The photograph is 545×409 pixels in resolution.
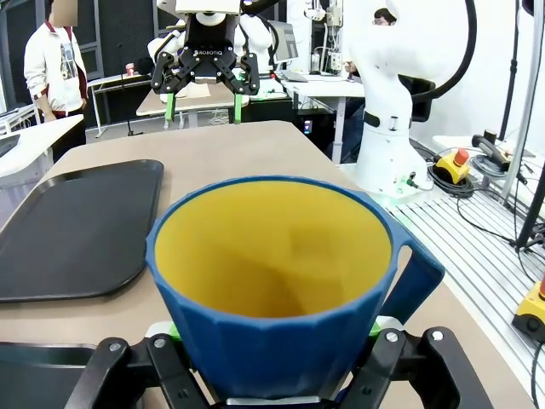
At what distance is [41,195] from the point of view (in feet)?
1.504

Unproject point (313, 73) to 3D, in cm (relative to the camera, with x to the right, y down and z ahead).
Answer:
(39.6, -128.8, 271.5)

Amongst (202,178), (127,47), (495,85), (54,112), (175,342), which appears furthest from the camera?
(127,47)

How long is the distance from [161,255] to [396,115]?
2.134 feet

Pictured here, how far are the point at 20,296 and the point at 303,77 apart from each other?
2334 millimetres

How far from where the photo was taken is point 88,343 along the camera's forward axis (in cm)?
22.1

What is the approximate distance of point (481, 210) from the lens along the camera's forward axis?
67.5 cm

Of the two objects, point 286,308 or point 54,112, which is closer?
point 286,308

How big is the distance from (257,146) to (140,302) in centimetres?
42.5

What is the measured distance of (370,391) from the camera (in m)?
0.073

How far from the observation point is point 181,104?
1.528m

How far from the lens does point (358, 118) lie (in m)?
2.231

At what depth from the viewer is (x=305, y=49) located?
2.968 metres

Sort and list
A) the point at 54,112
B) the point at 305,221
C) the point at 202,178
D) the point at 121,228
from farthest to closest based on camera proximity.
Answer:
the point at 54,112, the point at 202,178, the point at 121,228, the point at 305,221

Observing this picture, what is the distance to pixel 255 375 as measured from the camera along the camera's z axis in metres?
0.076

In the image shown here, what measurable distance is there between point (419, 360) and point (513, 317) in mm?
473

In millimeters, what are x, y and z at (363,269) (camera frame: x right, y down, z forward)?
(33, 22, 108)

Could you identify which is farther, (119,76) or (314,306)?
(119,76)

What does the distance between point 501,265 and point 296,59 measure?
2900 millimetres

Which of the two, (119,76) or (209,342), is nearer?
(209,342)

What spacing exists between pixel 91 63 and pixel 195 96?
3.288 meters

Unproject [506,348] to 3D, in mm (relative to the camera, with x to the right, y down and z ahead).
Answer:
(354, 210, 334)

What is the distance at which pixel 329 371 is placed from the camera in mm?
82
